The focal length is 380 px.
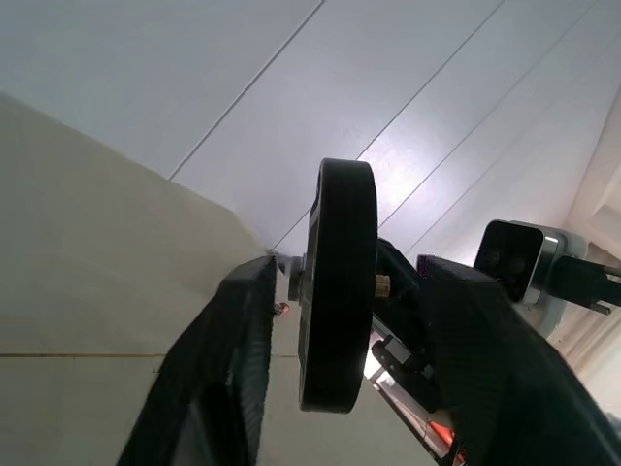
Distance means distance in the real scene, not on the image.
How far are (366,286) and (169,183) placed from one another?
62.2 cm

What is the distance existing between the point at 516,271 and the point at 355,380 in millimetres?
149

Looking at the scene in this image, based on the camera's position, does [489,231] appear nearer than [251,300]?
No

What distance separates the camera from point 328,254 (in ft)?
0.310

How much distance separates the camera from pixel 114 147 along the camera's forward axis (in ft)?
1.820

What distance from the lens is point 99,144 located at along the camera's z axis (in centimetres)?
54.5

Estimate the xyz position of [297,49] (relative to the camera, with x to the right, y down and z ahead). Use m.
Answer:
(-0.020, -0.311, 0.648)

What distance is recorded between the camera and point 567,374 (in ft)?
0.211

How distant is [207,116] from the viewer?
0.624 meters

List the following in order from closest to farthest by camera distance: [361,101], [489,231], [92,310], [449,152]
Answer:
[489,231], [92,310], [361,101], [449,152]

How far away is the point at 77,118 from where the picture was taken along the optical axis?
0.499 meters

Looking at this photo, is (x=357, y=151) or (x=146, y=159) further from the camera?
(x=357, y=151)

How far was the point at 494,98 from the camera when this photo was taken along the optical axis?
1.017 m

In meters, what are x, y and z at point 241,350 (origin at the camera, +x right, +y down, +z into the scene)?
(-0.012, 0.021, 0.067)

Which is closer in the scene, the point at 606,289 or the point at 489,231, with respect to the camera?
the point at 606,289

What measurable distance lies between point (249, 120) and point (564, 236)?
0.574m

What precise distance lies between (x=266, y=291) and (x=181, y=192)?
619 millimetres

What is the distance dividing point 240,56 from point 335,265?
0.584 m

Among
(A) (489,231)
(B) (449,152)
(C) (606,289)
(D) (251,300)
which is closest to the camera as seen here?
(D) (251,300)

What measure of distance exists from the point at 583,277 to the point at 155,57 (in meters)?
0.539

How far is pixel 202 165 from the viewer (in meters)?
0.680

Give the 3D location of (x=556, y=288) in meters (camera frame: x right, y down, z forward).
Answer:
(0.128, 0.029, 0.195)

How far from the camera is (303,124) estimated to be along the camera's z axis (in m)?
0.769
